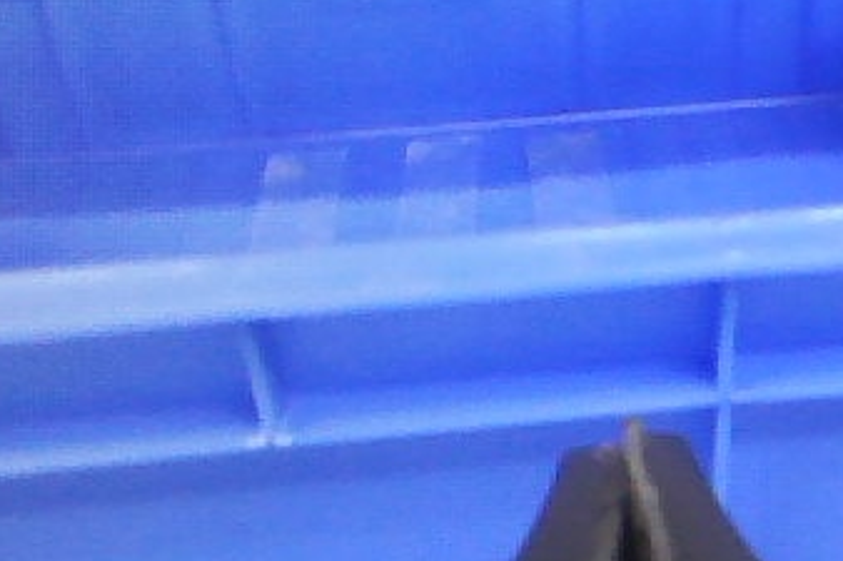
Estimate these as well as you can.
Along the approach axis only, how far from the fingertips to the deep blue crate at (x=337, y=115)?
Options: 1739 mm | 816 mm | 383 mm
383 mm
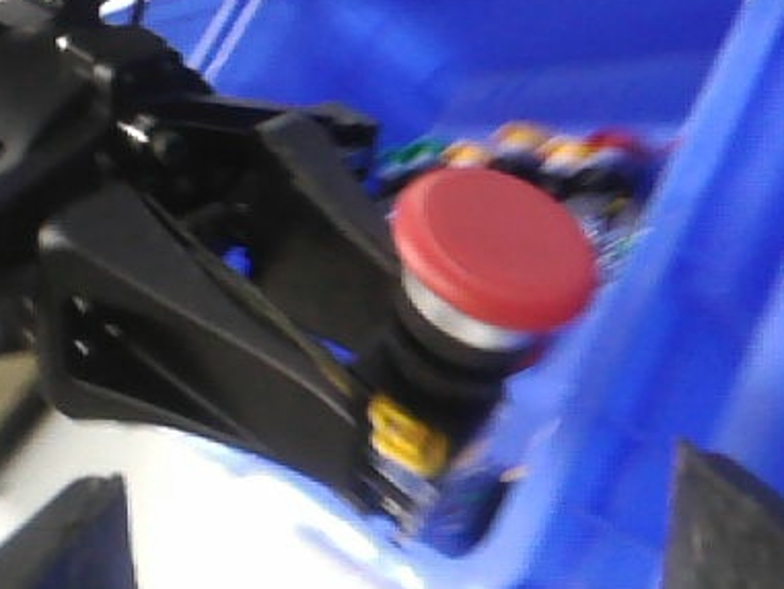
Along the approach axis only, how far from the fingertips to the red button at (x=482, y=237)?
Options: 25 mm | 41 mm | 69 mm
69 mm
